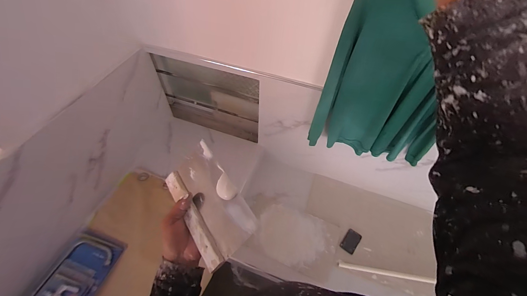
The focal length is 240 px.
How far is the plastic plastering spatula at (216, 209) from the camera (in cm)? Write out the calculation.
Opposite edges: (179, 165), (237, 250)
True size ≈ 17.7 cm
Size in the image = √((237 - 179)² + (250 - 165)²) = 103 px
Distance = focal length · true size / size in the image = 240 · 17.7 / 103 = 41.2 cm
